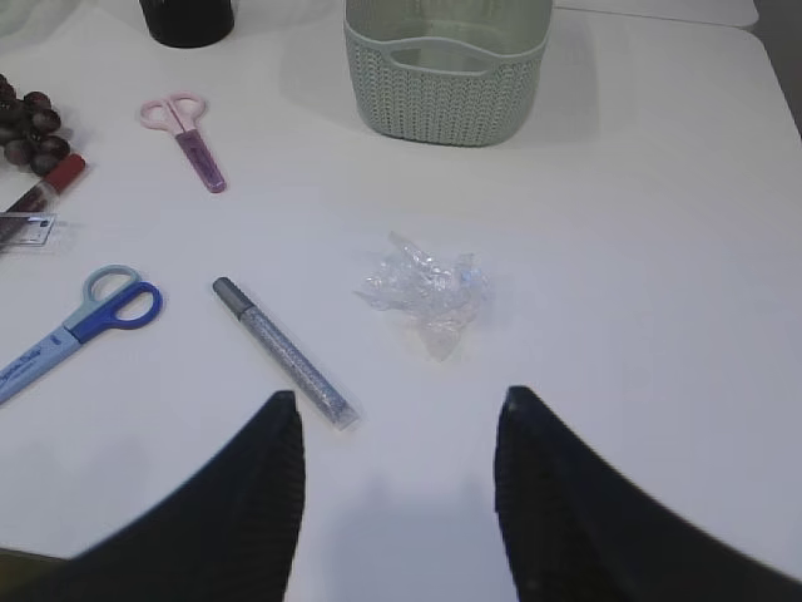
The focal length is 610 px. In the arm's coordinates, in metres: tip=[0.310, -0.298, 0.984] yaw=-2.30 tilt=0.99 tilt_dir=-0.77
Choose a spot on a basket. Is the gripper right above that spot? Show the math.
Basket: pixel (444, 69)
Going straight down, the gripper lands at: (365, 566)
Error right in the picture ≈ 0.054 m
Error up in the picture ≈ 0.324 m
Picture right, in the arm's axes = (cos(yaw), sin(yaw)) = (cos(-2.30), sin(-2.30)) = (-0.666, -0.746)
Picture up, in the arm's axes = (-sin(yaw), cos(yaw)) = (0.746, -0.666)
Move = error right × picture right + error up × picture up = 0.054 × (-0.666, -0.746) + 0.324 × (0.746, -0.666) = (0.206, -0.256) m
Goal = tip + move = (0.310, -0.298) + (0.206, -0.256) = (0.516, -0.554) m
Distance to move = √(0.206² + (-0.256)²) = 0.329 m
Lined up (within 0.02 m)? 0.329 ≥ 0.02, so no
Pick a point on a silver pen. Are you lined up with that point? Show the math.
Silver pen: pixel (321, 391)
Going straight down, the gripper lands at: (365, 566)
Error right in the picture ≈ -0.026 m
Error up in the picture ≈ 0.091 m
Picture right, in the arm's axes = (cos(yaw), sin(yaw)) = (cos(-2.30), sin(-2.30)) = (-0.666, -0.746)
Picture up, in the arm's axes = (-sin(yaw), cos(yaw)) = (0.746, -0.666)
Move = error right × picture right + error up × picture up = -0.026 × (-0.666, -0.746) + 0.091 × (0.746, -0.666) = (0.085, -0.041) m
Goal = tip + move = (0.310, -0.298) + (0.085, -0.041) = (0.395, -0.339) m
Distance to move = √(0.085² + (-0.041)²) = 0.094 m
Lined up (within 0.02 m)? 0.094 ≥ 0.02, so no
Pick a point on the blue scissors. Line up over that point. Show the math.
Blue scissors: pixel (95, 316)
Going straight down, the gripper lands at: (365, 566)
Error right in the picture ≈ -0.167 m
Error up in the picture ≈ 0.145 m
Picture right, in the arm's axes = (cos(yaw), sin(yaw)) = (cos(-2.30), sin(-2.30)) = (-0.666, -0.746)
Picture up, in the arm's axes = (-sin(yaw), cos(yaw)) = (0.746, -0.666)
Move = error right × picture right + error up × picture up = -0.167 × (-0.666, -0.746) + 0.145 × (0.746, -0.666) = (0.219, 0.028) m
Goal = tip + move = (0.310, -0.298) + (0.219, 0.028) = (0.529, -0.270) m
Distance to move = √(0.219² + 0.028²) = 0.221 m
Lined up before moving (within 0.02 m)? 0.221 ≥ 0.02, so no
